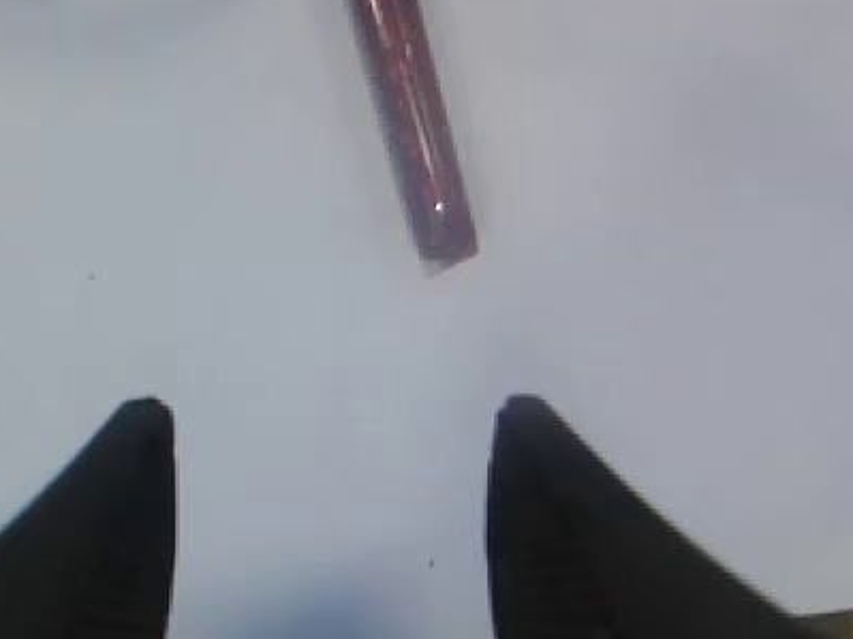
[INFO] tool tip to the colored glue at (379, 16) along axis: 0.119 m
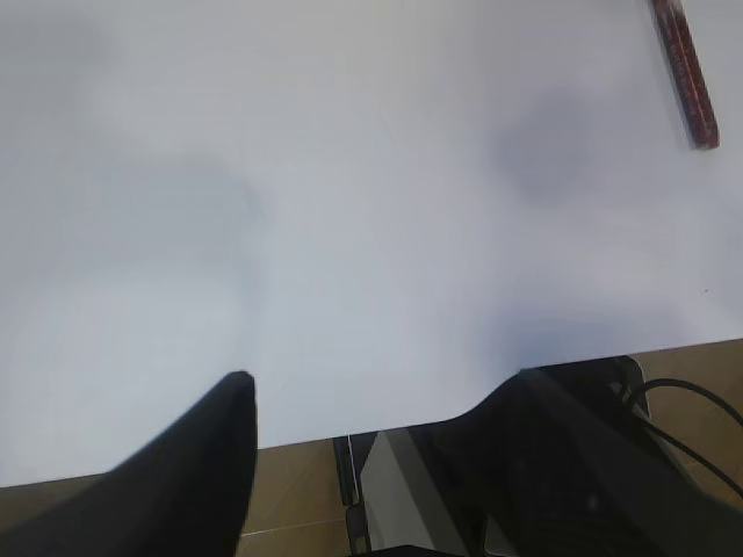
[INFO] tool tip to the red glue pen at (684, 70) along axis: 0.278 m
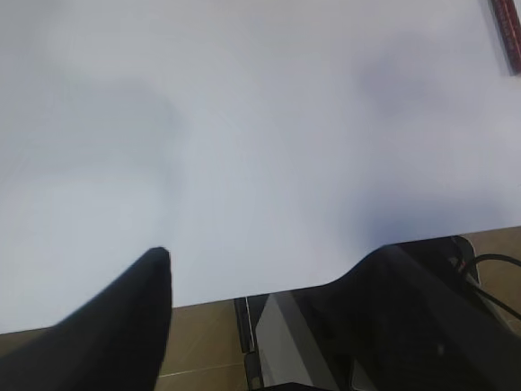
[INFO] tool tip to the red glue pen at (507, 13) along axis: 0.279 m
